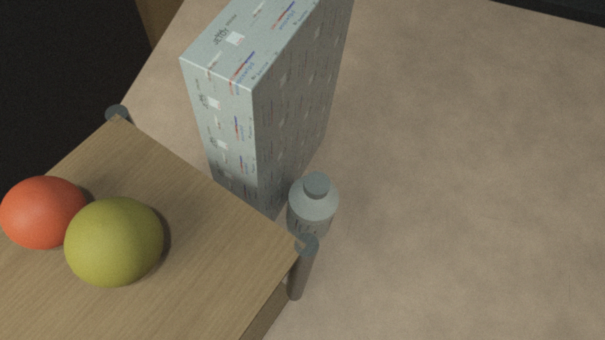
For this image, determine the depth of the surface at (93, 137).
0.376 metres
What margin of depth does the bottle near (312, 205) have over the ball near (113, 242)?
0.197 metres
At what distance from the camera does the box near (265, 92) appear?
0.289 metres
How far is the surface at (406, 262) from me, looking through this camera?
0.552 metres
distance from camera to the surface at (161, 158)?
0.370 metres
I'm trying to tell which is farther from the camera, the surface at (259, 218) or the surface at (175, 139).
The surface at (175, 139)
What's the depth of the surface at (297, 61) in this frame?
0.326 metres
